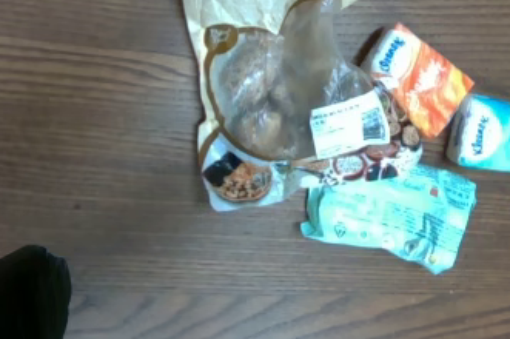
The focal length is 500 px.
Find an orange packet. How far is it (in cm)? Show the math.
Pixel: (410, 68)
Edges: (374, 48), (453, 112)
Size in pixels = sqrt((453 - 374)**2 + (112 - 48)**2) = 102 px
Actual size ~ 7.5 cm
Depth = focal length * actual size / size in pixels = 500 * 7.5 / 102 = 36.8 cm
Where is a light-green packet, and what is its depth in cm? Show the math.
Pixel: (399, 214)
Edges: (319, 187), (464, 228)
Size in pixels = sqrt((464 - 319)**2 + (228 - 187)**2) = 151 px
Actual size ~ 10.5 cm
Depth = focal length * actual size / size in pixels = 500 * 10.5 / 151 = 34.8 cm
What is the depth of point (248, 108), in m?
0.32
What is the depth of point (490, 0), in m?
0.40
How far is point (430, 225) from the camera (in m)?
0.34
